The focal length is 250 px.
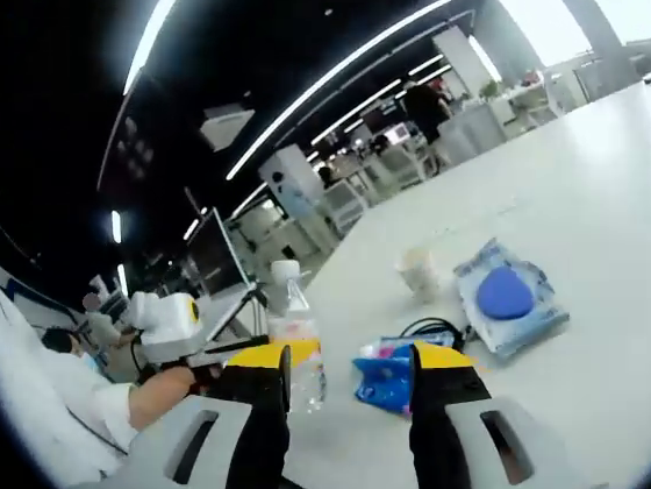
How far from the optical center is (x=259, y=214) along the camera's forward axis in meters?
5.142

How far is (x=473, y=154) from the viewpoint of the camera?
1.393 m

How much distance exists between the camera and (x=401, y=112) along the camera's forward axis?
3.142 meters

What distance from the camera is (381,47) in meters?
3.793

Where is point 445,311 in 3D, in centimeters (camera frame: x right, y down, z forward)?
(18.9, 10.9, 34.8)

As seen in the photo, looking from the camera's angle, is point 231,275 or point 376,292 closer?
point 376,292

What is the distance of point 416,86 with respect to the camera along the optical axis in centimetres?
219.1

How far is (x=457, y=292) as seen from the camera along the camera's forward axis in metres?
0.363

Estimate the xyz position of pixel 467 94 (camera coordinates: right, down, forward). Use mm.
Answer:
(3229, -3446, 4185)

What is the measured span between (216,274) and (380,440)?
0.701 meters

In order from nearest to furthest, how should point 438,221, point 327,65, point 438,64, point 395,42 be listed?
point 438,221
point 327,65
point 395,42
point 438,64

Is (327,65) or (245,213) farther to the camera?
(245,213)

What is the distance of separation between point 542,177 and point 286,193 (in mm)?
3771

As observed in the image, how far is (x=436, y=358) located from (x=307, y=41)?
12.527 ft

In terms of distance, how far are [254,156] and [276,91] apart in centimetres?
178.3

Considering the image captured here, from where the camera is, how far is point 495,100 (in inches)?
95.69

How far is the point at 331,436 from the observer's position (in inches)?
10.38
